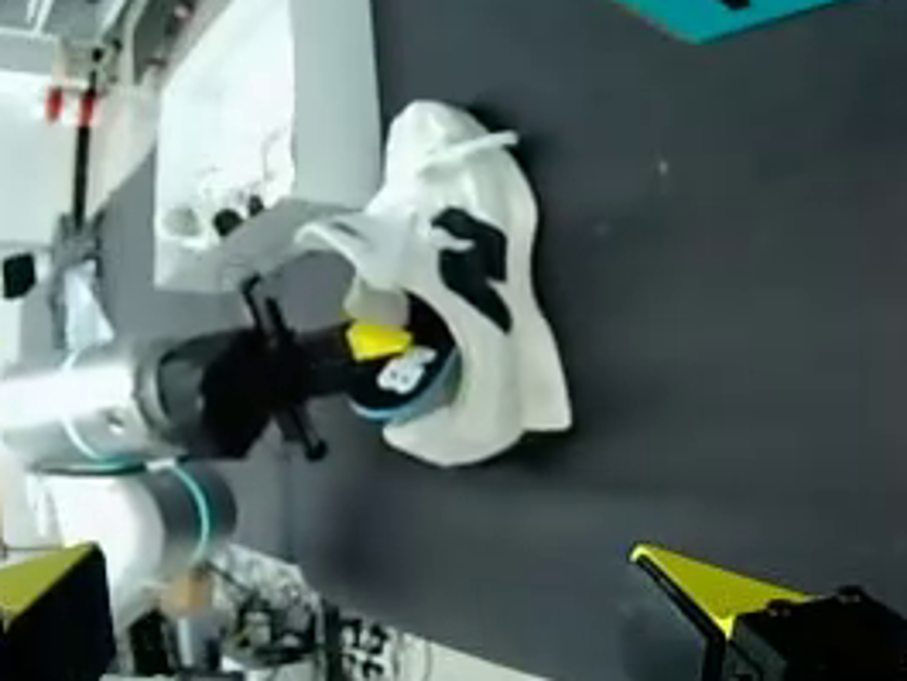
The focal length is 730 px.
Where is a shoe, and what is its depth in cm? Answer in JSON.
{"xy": [446, 234], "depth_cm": 50.5}
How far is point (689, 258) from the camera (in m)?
0.413
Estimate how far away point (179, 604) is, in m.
2.721
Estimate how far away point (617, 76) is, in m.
0.462
